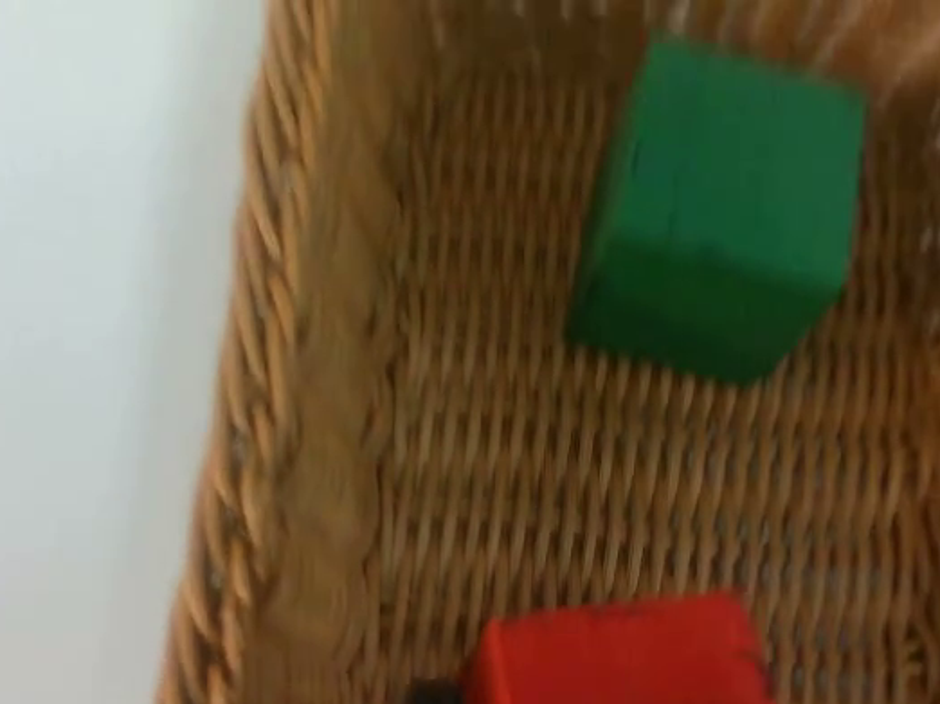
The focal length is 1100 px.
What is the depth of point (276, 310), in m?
0.21
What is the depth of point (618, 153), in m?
0.25
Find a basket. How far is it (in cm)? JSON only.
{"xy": [427, 469], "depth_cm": 26.1}
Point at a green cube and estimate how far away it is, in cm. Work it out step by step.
Pixel: (719, 229)
Edge pixels: (685, 369), (764, 65)
Size in the image = √((764 - 685)² + (369 - 65)²) = 314 px
Physical size ≈ 7.0 cm
Depth = focal length × physical size / size in the image = 1100 × 7.0 / 314 = 24.5 cm
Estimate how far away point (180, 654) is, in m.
0.19
